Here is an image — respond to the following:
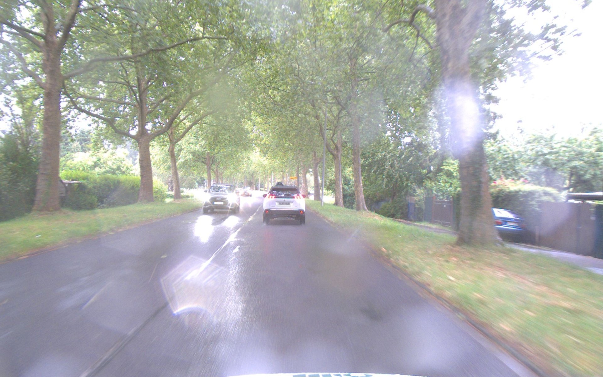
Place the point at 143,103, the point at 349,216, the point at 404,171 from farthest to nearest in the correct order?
the point at 404,171
the point at 143,103
the point at 349,216

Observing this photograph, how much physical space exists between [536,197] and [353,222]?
9200 millimetres

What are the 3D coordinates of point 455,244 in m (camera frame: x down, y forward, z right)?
(1.38, 12.40, 3.66)

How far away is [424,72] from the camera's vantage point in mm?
19372

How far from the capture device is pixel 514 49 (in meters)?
7.84

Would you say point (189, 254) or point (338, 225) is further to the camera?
point (338, 225)

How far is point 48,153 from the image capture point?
1932 cm

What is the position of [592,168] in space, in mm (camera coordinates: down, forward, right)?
(-828, 25505, 14374)

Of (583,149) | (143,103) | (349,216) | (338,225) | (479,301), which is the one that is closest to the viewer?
(479,301)

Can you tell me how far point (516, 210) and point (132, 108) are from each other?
27573 mm

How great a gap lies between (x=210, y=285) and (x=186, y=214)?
18.4 meters

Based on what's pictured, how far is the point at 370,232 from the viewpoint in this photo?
620 inches

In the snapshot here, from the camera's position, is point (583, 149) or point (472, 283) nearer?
point (472, 283)

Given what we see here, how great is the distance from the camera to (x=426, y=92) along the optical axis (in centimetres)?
1773

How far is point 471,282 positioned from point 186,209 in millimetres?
22876

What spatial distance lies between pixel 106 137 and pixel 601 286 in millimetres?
41052

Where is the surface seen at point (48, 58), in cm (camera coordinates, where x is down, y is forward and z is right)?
(-460, 1934, -984)

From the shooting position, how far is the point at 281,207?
793 inches

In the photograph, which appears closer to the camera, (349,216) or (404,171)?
(349,216)

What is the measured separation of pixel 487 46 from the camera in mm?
8219

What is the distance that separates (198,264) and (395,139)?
22.9 meters

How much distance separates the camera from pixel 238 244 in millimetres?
13033

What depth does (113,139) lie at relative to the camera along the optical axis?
4364 cm
